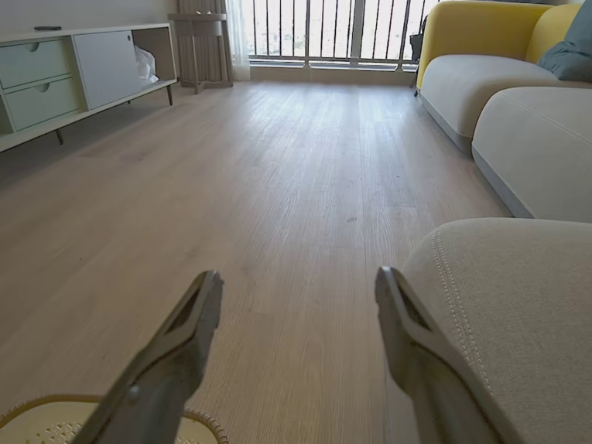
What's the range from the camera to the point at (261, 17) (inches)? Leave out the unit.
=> 127.4
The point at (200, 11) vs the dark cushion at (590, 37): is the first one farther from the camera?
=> Yes.
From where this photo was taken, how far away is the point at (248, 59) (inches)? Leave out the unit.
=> 130.3
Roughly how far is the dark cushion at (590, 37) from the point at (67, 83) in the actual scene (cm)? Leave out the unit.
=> 209.9
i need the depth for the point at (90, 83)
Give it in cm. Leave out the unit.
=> 165.7
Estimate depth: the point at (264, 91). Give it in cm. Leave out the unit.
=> 292.5
